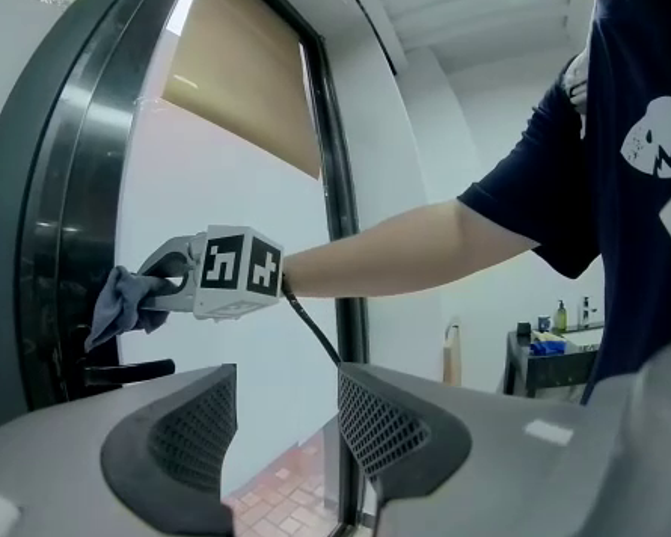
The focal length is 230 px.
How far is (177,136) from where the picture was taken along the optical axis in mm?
319

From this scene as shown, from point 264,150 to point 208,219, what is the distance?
0.28 m

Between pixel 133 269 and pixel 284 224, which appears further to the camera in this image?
pixel 284 224

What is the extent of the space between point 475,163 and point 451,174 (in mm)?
154

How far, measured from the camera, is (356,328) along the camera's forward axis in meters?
0.87

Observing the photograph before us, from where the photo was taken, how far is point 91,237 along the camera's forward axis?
0.19 m

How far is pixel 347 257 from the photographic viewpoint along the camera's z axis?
267 millimetres

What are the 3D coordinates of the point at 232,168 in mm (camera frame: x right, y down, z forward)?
(-220, -226, 442)

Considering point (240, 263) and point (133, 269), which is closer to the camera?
point (240, 263)

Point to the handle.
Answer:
(131, 371)

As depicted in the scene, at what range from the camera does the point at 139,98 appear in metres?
0.24

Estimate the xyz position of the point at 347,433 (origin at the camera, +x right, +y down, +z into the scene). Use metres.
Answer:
(0.008, 0.073, 0.091)

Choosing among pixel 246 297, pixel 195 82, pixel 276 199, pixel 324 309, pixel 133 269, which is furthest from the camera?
pixel 324 309

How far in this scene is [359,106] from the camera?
889 mm

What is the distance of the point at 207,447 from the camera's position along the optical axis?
0.202 feet

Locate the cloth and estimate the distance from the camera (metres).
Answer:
(122, 305), 0.186 metres

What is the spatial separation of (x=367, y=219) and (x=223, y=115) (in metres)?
0.62

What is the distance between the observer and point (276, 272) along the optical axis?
22.4cm

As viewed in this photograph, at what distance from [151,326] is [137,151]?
28.6 centimetres
